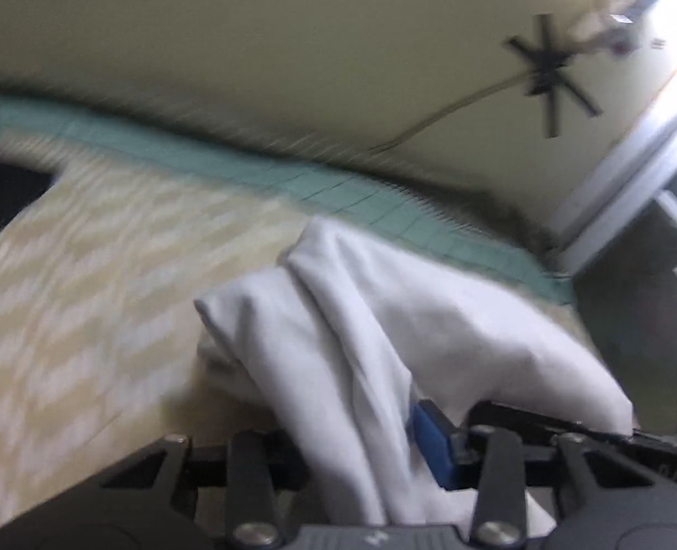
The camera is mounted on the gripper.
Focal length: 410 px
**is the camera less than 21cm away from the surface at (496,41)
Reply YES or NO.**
NO

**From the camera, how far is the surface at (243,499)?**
approx. 6.8cm

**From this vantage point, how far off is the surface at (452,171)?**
approx. 54.3cm

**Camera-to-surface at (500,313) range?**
approx. 17.0cm

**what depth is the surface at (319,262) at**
approx. 15.3cm

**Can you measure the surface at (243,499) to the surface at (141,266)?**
approx. 19.0cm

